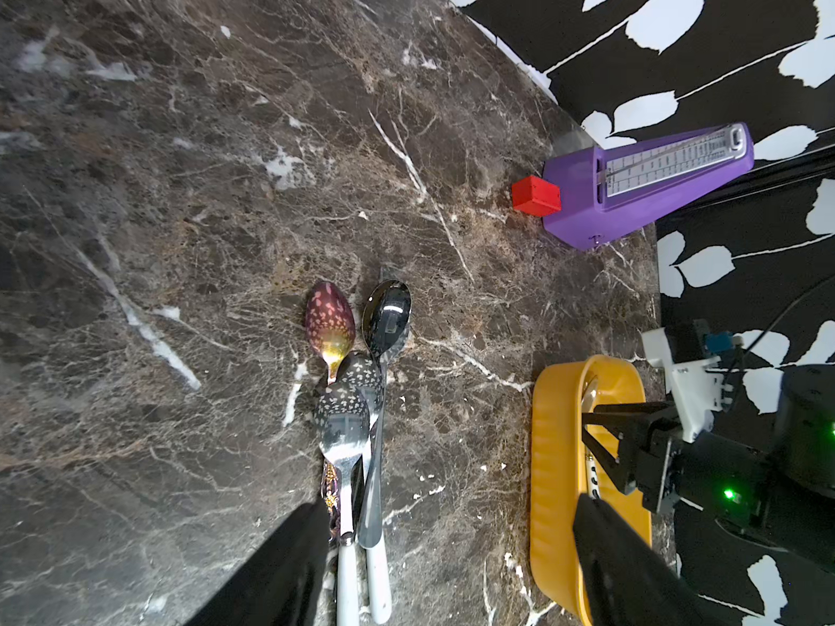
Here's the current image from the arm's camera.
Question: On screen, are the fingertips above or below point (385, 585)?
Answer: above

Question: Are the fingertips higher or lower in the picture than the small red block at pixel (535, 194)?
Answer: lower

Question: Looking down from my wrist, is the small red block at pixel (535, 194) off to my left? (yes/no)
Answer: no

